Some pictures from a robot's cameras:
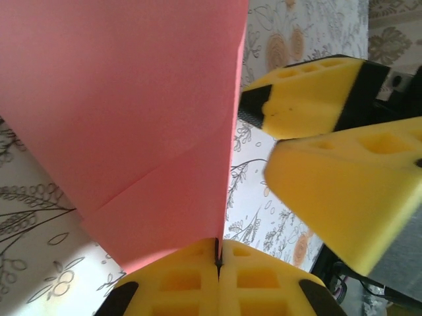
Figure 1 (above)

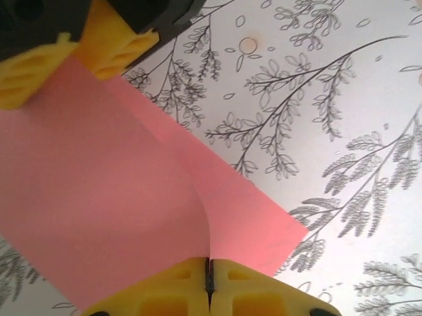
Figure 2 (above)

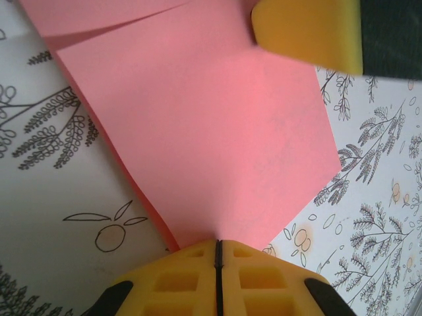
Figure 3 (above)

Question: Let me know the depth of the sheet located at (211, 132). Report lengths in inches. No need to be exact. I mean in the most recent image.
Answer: The sheet located at (211, 132) sits about 3 inches away.

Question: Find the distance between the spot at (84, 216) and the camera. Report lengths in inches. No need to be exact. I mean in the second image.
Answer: About 5 inches.

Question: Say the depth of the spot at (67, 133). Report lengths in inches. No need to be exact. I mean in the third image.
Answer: Estimated at 3 inches.

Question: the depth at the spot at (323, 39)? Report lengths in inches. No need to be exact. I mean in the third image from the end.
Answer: The spot at (323, 39) sits about 11 inches away.

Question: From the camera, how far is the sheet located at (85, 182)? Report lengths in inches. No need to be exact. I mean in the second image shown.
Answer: 5 inches.

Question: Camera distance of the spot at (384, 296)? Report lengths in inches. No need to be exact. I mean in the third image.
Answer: That's 7 inches.

